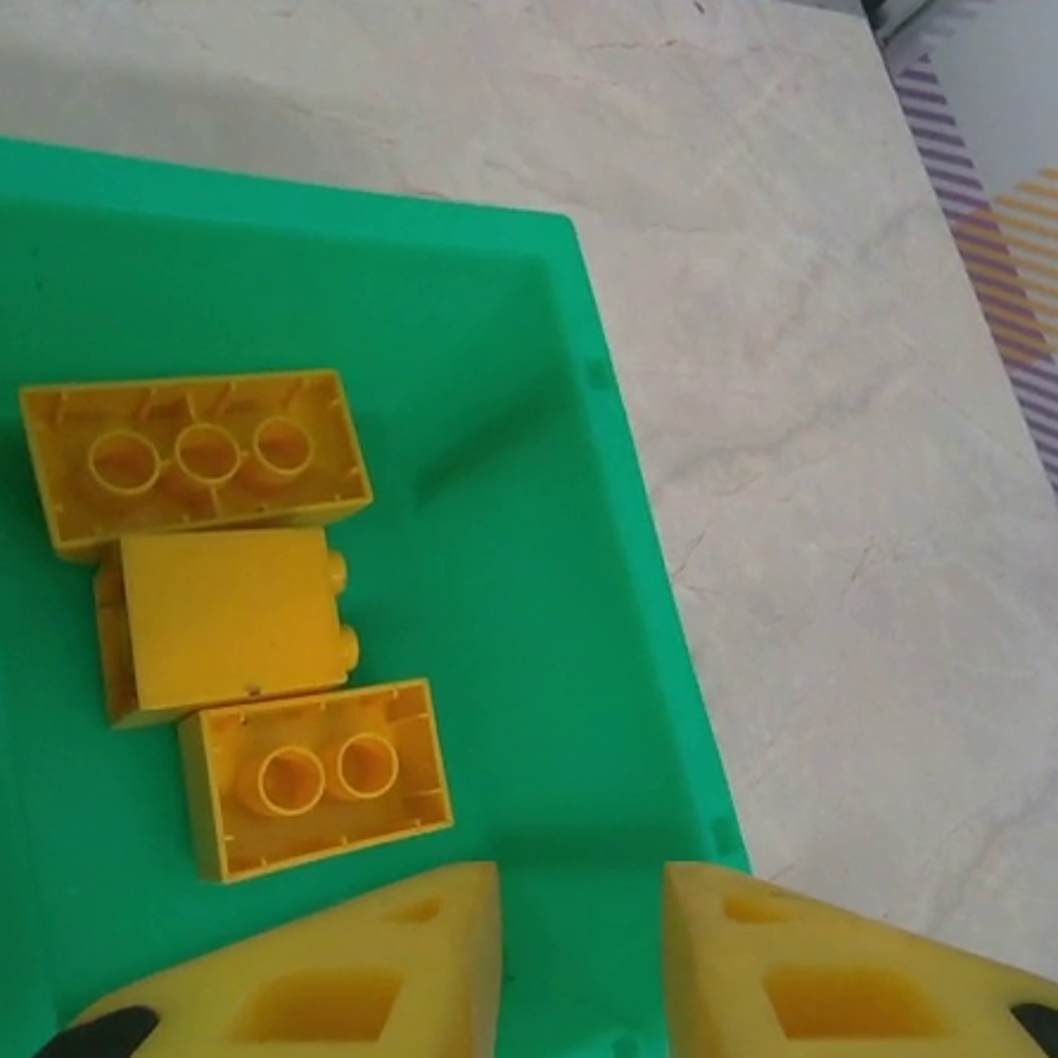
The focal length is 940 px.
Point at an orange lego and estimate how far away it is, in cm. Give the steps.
Position in the image: (148, 456)
Endpoints: (37, 476), (351, 428)
Size in pixels = √((351 − 37)² + (476 − 428)²) = 318 px
True size ≈ 6.3 cm
Depth = focal length × true size / size in pixels = 940 × 6.3 / 318 = 18.6 cm
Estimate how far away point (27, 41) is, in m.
0.21
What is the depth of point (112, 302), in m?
0.16
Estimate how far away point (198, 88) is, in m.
0.24
